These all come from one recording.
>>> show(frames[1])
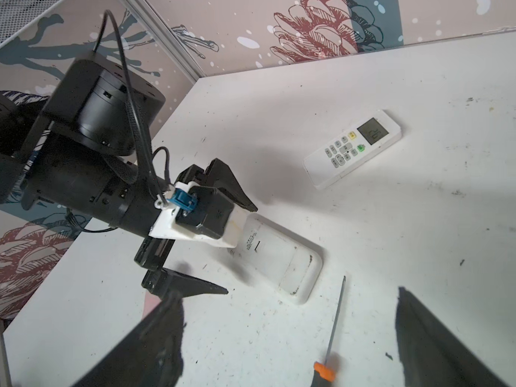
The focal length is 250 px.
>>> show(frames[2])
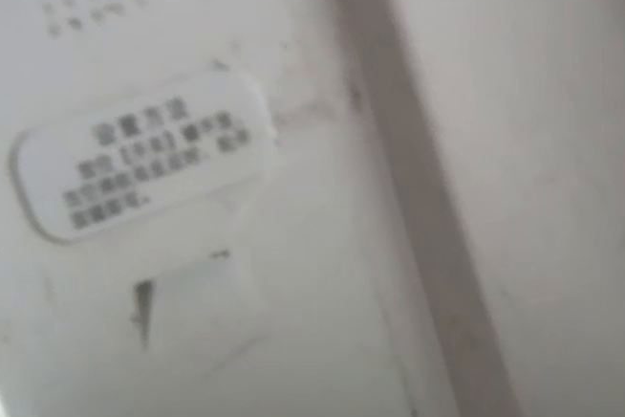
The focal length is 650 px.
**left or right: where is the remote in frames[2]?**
left

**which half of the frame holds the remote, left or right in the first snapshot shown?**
right

